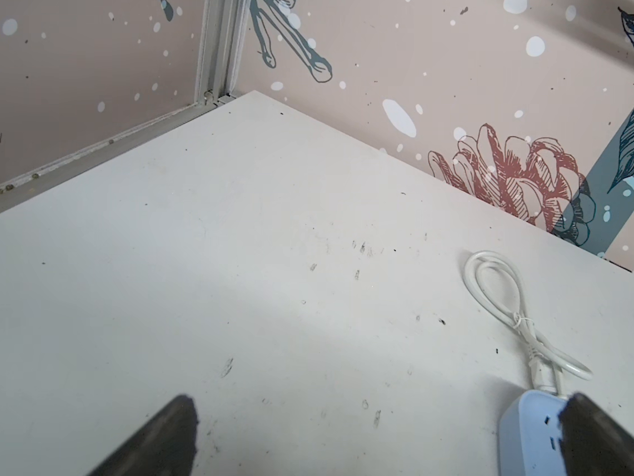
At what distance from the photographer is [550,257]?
1.498 ft

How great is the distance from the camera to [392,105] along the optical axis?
524 mm

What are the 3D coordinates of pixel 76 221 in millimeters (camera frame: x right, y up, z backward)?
(-171, 13, -304)

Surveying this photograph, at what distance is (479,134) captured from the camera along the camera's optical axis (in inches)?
19.74

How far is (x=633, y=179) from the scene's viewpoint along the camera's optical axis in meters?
0.46

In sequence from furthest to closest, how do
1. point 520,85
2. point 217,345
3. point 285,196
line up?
1. point 520,85
2. point 285,196
3. point 217,345

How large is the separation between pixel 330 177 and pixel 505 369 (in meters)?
0.26

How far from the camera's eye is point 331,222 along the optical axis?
0.38m

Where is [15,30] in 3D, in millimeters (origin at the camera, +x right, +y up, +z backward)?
(-233, 154, -322)

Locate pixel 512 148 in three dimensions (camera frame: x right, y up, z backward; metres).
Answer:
(0.282, 0.121, -0.496)

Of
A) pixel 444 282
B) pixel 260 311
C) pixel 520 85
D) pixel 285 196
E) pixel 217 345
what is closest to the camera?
pixel 217 345

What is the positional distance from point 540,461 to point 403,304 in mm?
142

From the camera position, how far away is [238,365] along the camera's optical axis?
10.05 inches

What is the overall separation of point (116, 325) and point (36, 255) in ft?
0.24

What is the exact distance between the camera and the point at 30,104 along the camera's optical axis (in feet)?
1.19

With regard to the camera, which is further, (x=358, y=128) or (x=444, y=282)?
(x=358, y=128)

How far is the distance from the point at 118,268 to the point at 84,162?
202 millimetres

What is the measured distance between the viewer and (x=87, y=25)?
373mm

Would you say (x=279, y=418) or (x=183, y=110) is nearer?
(x=279, y=418)

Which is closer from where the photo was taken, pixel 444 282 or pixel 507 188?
pixel 444 282

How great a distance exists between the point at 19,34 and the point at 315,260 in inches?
11.43

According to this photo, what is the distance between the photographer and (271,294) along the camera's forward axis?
301 millimetres

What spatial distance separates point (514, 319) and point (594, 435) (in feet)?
0.98
